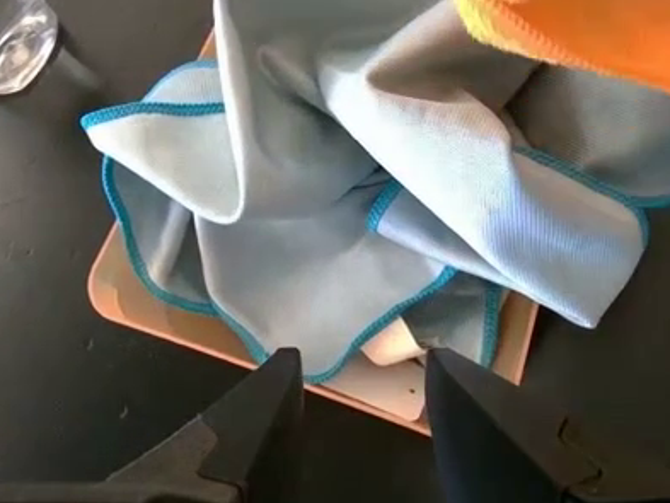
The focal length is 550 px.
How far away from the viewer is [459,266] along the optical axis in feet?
0.600

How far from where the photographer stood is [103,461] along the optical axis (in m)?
0.274

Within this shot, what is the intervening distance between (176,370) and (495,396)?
0.234 metres

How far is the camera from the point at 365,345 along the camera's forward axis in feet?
0.674

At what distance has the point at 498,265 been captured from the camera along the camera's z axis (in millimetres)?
173

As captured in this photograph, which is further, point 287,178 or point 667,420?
point 667,420

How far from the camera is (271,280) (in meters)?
0.211

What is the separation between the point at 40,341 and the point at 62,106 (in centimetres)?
15.7

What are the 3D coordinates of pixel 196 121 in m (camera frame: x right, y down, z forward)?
(-0.050, -0.047, 0.200)

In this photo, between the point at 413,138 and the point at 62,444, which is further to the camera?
the point at 62,444

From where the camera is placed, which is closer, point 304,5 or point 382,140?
point 382,140

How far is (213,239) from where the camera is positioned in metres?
0.208

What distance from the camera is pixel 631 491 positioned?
0.056m

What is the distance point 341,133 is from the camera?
19.8 cm

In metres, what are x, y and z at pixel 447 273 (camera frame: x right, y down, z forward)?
(0.038, 0.008, 0.191)

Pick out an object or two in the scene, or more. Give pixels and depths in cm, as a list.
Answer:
- pale blue-grey towel (345, 185): 19.9 cm

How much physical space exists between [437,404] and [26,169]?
0.336 meters
